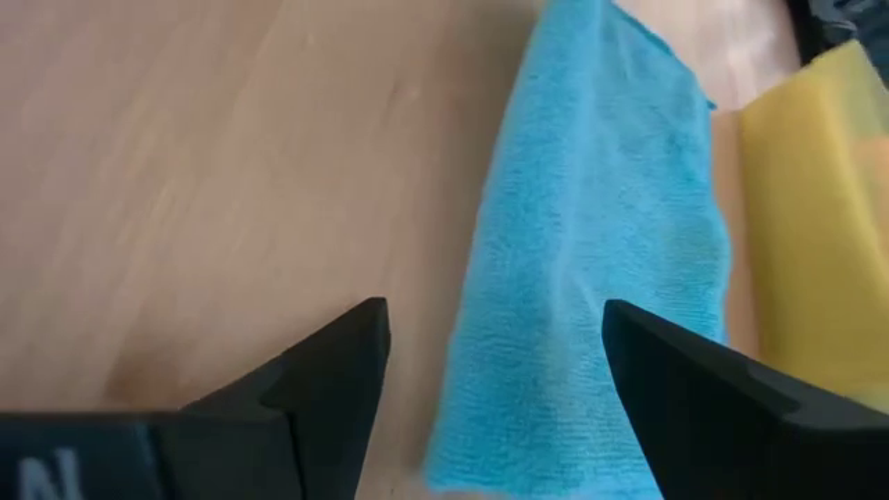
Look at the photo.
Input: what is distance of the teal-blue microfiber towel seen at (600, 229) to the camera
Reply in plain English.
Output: The picture puts the teal-blue microfiber towel at a depth of 15.0 cm.
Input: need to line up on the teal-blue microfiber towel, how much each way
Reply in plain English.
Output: The lateral and vertical move bringing the gripper in line with the teal-blue microfiber towel is 4.1 cm to the right and 0.9 cm up.
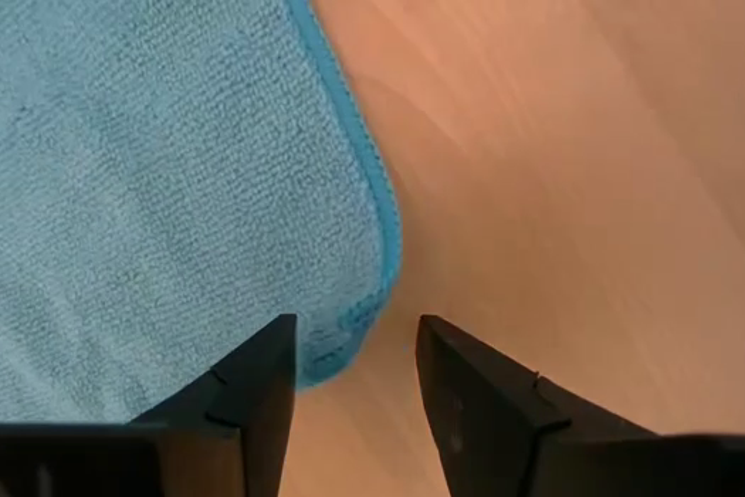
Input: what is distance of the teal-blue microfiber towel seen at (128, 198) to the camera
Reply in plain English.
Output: The picture puts the teal-blue microfiber towel at a depth of 12.2 cm.
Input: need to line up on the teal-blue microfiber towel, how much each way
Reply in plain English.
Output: The lateral and vertical move bringing the gripper in line with the teal-blue microfiber towel is 6.0 cm to the left and 2.9 cm up.
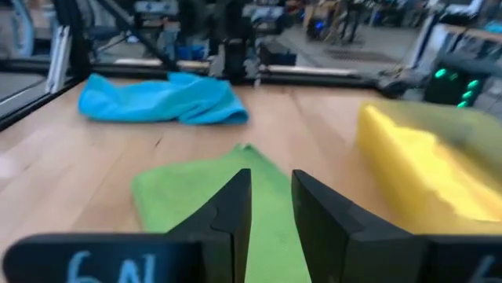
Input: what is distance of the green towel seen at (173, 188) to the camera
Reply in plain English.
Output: The picture puts the green towel at a depth of 29.5 cm.
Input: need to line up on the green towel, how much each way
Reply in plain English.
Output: The lateral and vertical move bringing the gripper in line with the green towel is 10.2 cm to the left and 9.9 cm down.
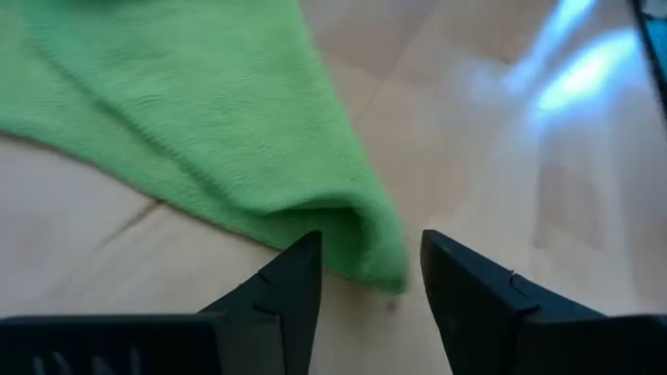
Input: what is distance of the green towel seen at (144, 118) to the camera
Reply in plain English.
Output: The picture puts the green towel at a depth of 12.5 cm.
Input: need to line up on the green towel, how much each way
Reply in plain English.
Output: The lateral and vertical move bringing the gripper in line with the green towel is 8.2 cm to the left and 3.8 cm up.
